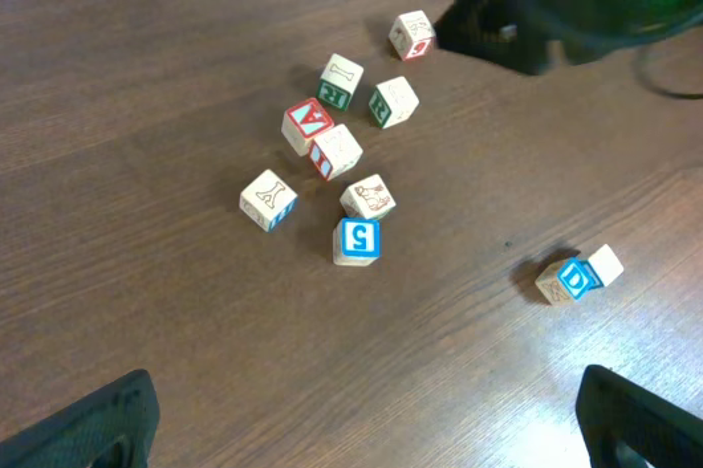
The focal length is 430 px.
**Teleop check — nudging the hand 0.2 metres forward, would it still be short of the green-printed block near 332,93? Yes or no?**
yes

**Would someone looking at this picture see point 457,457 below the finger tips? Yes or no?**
Yes.

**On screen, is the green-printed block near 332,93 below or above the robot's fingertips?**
In the camera image, the green-printed block near 332,93 is above the robot's fingertips.

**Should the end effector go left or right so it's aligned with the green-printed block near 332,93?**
That's left.

